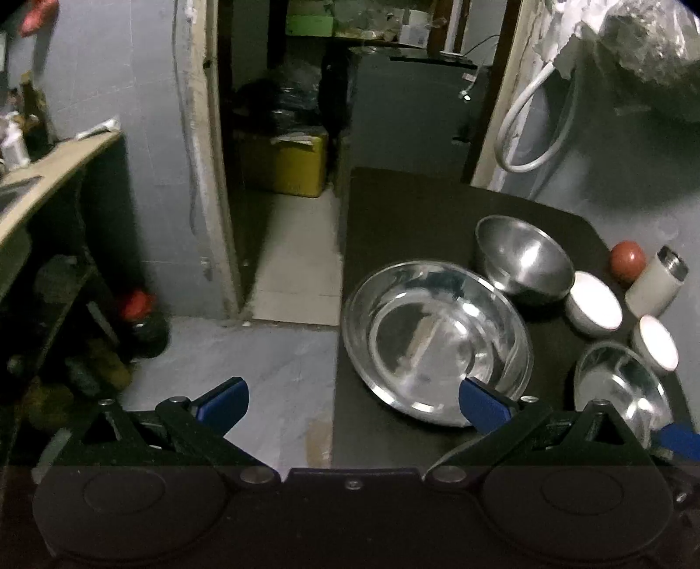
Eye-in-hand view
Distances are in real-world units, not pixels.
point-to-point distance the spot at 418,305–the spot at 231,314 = 1.002 metres
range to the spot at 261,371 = 1.057 metres
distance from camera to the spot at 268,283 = 1.318 metres
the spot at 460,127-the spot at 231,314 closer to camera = The spot at 460,127
